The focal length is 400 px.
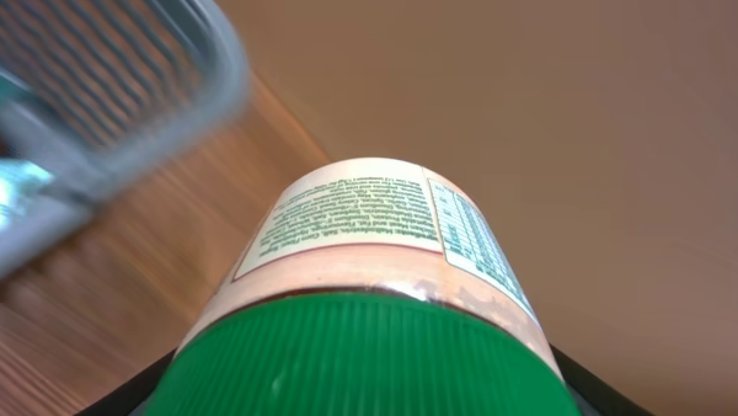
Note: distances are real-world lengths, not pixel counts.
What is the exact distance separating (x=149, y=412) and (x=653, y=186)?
0.637m

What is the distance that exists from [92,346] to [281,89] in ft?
1.541

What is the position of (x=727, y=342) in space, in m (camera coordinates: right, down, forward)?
(0.580, 0.218, 0.646)

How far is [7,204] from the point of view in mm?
353

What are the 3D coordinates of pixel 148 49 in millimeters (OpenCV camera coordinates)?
(-181, -129, 322)

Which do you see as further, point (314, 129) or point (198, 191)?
point (314, 129)

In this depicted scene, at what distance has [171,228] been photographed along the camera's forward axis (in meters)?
0.496

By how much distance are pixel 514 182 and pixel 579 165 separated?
0.094 metres

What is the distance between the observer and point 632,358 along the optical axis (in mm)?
753

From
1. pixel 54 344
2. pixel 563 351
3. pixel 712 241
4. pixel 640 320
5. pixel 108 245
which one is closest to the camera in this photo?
pixel 54 344

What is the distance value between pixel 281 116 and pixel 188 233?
272 millimetres

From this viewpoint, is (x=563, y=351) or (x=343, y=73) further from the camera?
(x=563, y=351)

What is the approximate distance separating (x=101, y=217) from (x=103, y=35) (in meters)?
0.212

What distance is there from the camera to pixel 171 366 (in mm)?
66

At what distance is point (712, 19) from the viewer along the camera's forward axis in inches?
16.08

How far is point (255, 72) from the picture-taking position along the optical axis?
68.0 centimetres

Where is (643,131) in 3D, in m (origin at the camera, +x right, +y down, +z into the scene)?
(0.344, -0.096, 0.500)

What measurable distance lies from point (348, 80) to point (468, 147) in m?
0.212

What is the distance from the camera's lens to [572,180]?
579mm

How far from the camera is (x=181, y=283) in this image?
0.481 metres

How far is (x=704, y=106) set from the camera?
45.8 centimetres

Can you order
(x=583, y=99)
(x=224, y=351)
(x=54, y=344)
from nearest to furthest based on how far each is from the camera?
(x=224, y=351)
(x=54, y=344)
(x=583, y=99)
